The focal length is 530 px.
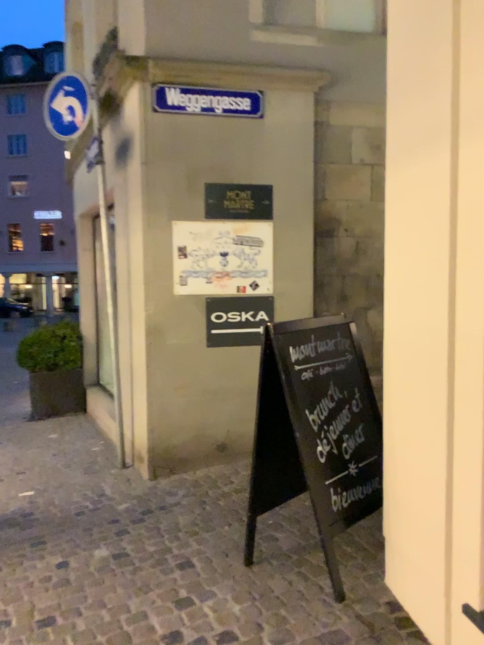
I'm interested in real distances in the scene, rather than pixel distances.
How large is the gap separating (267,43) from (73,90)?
64.5 inches

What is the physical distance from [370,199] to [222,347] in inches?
71.0

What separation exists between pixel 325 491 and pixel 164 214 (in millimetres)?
2485

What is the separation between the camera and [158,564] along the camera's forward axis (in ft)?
8.89

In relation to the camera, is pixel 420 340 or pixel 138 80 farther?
pixel 138 80

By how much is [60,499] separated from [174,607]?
5.80ft

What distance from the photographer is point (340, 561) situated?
2.57m

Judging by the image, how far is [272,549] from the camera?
2775 millimetres

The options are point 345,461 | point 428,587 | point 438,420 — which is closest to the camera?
point 438,420

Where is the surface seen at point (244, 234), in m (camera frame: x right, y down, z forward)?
(0.03, -0.64, 4.21)

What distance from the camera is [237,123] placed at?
4.13 m

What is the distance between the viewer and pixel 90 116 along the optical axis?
4.29 metres

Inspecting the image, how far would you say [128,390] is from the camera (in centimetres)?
446

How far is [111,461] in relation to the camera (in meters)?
4.66

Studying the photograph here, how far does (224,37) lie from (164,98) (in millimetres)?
720

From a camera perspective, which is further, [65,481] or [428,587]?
[65,481]

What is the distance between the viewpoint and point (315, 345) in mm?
2625

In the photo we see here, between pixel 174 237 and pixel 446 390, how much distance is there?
2.69 m

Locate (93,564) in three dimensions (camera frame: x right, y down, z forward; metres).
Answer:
(-0.77, 1.29, 2.76)

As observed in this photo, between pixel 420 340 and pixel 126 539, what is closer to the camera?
pixel 420 340

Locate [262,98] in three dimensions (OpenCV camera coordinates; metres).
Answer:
(0.17, -1.70, 4.15)

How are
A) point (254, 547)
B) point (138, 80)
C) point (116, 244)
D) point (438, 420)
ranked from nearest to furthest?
1. point (438, 420)
2. point (254, 547)
3. point (138, 80)
4. point (116, 244)

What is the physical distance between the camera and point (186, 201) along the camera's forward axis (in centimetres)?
409
